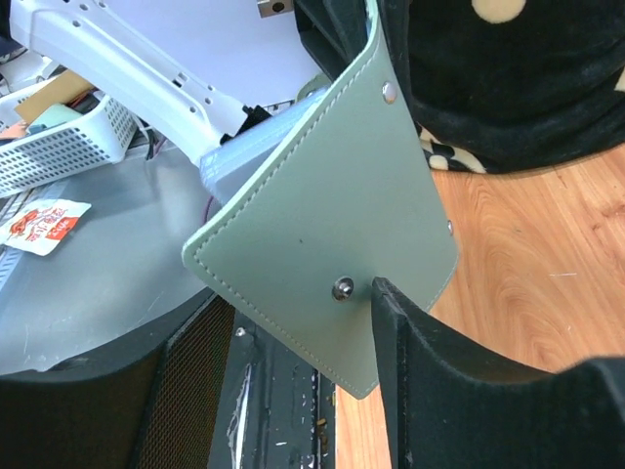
### From the camera, how far is point (169, 102)?
A) 120.3 cm B) 36.7 cm C) 66.5 cm D) 20.3 cm
B) 36.7 cm

### From point (406, 374), how far is point (232, 357)?
A) 16.7 cm B) 71.6 cm C) 34.6 cm D) 8.1 cm
C) 34.6 cm

### how far is point (45, 163) from point (250, 37) in real life
A) 41.0 cm B) 21.3 cm
A) 41.0 cm

### From the camera's viewpoint, is point (45, 163) closer in than point (406, 374)?
A) No B) Yes
A) No

### Given point (601, 229) and point (308, 162), return the one farther from the camera.
A) point (308, 162) B) point (601, 229)
B) point (601, 229)

### Say the depth of point (250, 37).
A) 19.6 cm B) 64.5 cm C) 43.4 cm D) 29.1 cm
B) 64.5 cm

### Tell me the distance between point (601, 229) and point (169, 102).
A) 41.4 cm B) 6.1 cm C) 11.6 cm D) 21.9 cm
A) 41.4 cm

### Does point (232, 357) sit beyond the 60 cm mark from the camera?
A) No B) Yes
A) No

